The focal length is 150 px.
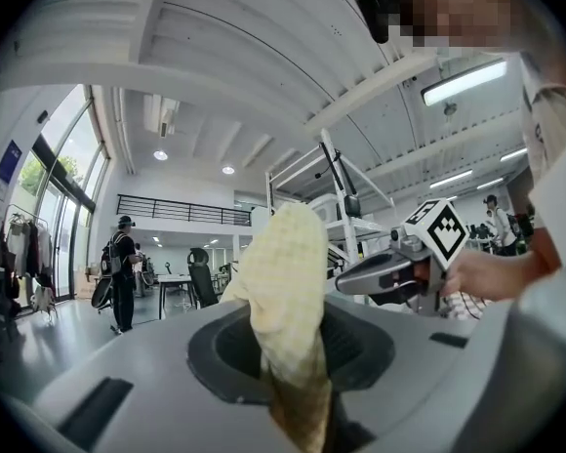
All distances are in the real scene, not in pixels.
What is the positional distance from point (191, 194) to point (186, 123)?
311.2 cm

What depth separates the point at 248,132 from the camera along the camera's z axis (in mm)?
5209

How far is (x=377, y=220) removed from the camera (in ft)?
17.53

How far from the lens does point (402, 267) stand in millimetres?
148

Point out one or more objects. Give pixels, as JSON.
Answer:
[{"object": "cloth", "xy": [284, 293]}]

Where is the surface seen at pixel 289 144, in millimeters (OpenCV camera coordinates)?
(78, -1043, 1690)

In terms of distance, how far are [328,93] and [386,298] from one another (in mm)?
1932

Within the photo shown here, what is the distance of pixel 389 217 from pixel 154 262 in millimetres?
11412

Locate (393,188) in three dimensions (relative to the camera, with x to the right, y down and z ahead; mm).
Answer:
(3493, -1160, 3863)

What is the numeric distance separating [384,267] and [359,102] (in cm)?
183.3

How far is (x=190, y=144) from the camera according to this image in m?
5.19

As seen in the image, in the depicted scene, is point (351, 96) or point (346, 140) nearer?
point (351, 96)

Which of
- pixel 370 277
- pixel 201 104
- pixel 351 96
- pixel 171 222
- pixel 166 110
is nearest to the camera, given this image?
pixel 370 277

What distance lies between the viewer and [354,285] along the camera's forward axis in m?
0.18

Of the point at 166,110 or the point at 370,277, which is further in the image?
the point at 166,110

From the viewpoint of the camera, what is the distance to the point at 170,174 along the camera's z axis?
18.046 feet

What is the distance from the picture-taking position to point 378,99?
1.22m

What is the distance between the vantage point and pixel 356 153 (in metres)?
2.32
